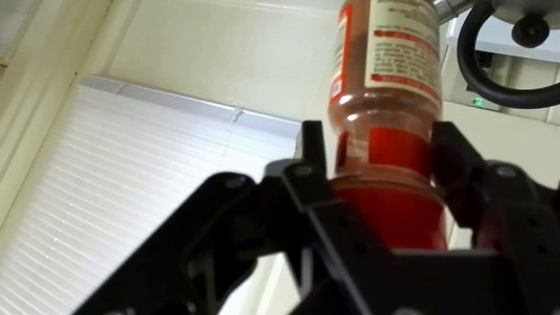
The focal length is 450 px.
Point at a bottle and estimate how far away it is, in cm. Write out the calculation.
Pixel: (383, 109)
Endpoints: (329, 120), (439, 116)
Apparent size = √((439 - 329)² + (120 - 116)²) = 110 px
True size ≈ 3.9 cm
Distance from the camera = focal length · true size / apparent size = 450 · 3.9 / 110 = 16.0 cm
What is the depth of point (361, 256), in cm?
8.6
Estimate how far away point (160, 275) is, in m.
0.087
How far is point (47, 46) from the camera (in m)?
1.252
